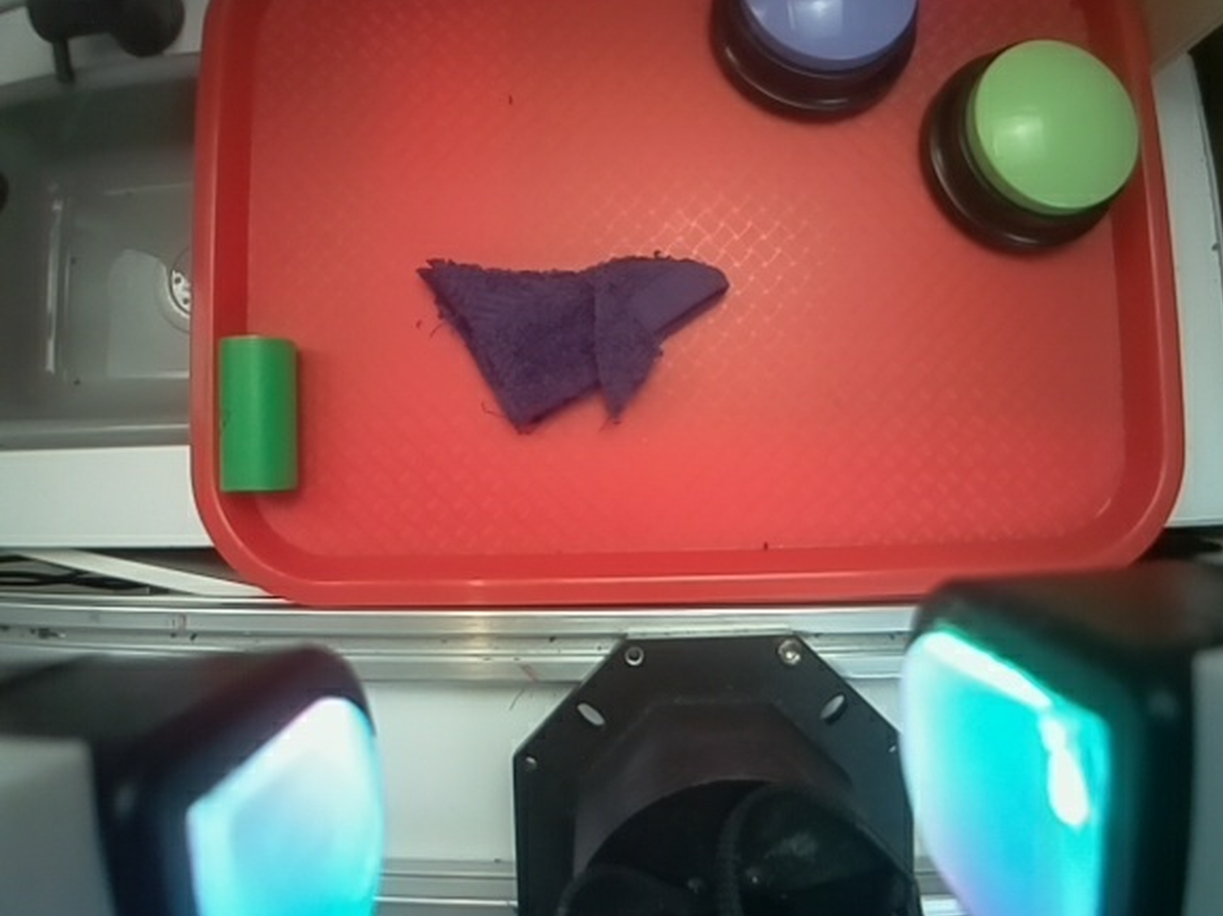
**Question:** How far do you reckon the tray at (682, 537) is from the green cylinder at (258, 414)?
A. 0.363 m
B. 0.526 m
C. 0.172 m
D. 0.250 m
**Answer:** C. 0.172 m

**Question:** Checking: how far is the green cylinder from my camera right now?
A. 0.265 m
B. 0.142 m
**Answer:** A. 0.265 m

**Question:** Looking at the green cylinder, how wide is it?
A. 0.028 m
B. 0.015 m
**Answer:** A. 0.028 m

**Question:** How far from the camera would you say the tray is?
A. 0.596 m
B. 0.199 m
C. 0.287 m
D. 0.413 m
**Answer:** C. 0.287 m

